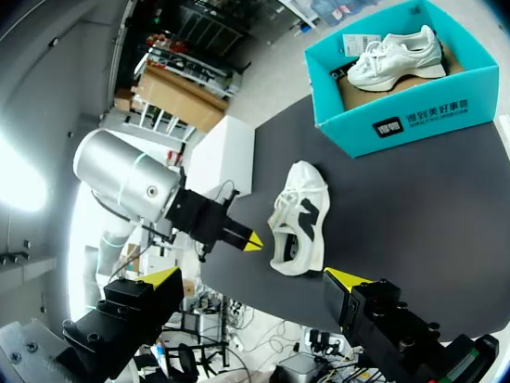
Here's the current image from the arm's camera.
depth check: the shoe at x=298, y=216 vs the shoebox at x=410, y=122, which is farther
the shoe
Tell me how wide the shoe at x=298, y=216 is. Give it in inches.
5 inches
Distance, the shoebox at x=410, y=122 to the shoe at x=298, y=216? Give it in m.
0.31 metres
